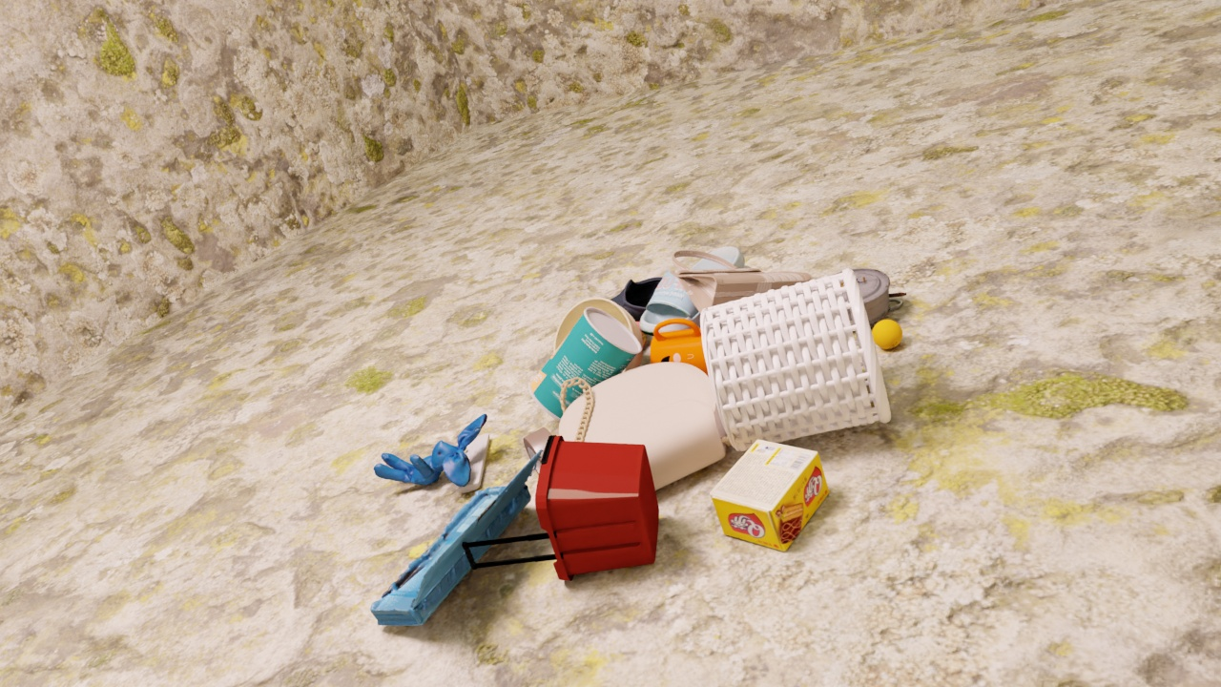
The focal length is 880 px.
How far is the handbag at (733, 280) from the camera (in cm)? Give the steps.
Opposite edges: (672, 256), (811, 277)
Real size parallel to the image plane ≈ 21.0 cm
Size in pixels = sqrt((811 - 672)^2 + (277 - 256)^2) = 141 px
Depth = focal length * real size / size in pixels = 880 * 21.0 / 141 = 131.1 cm
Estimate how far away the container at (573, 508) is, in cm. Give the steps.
Opposite edges: (462, 544), (657, 544)
Real size parallel to the image plane ≈ 22.1 cm
Size in pixels = 657 - 462 = 195 px
Depth = focal length * real size / size in pixels = 880 * 22.1 / 195 = 99.7 cm
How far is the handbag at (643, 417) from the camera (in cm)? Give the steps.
Opposite edges: (557, 430), (722, 430)
Real size parallel to the image plane ≈ 21.6 cm
Size in pixels = 722 - 557 = 165 px
Depth = focal length * real size / size in pixels = 880 * 21.6 / 165 = 115.2 cm
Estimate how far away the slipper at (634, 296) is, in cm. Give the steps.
Opposite edges: (660, 276), (628, 313)
Real size parallel to the image plane ≈ 8.4 cm
Size in pixels = sqrt((660 - 628)^2 + (313 - 276)^2) = 49 px
Depth = focal length * real size / size in pixels = 880 * 8.4 / 49 = 150.9 cm
